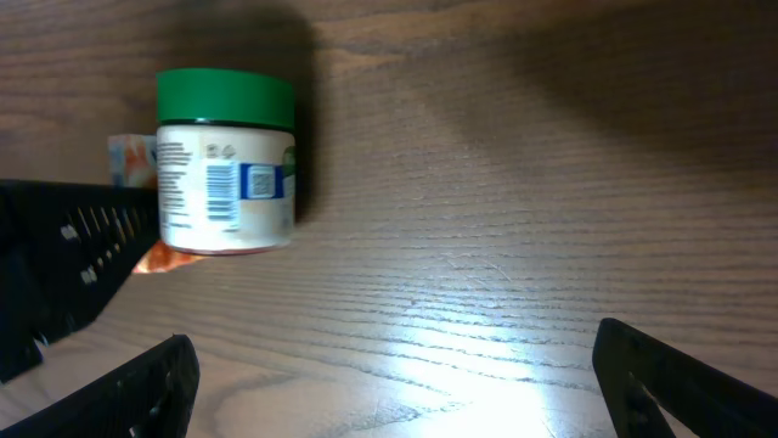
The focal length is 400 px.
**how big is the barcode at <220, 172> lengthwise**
Roughly 26 mm at its longest.

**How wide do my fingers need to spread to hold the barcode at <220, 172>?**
12 mm or so.

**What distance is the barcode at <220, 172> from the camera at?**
It's about 177 mm away.

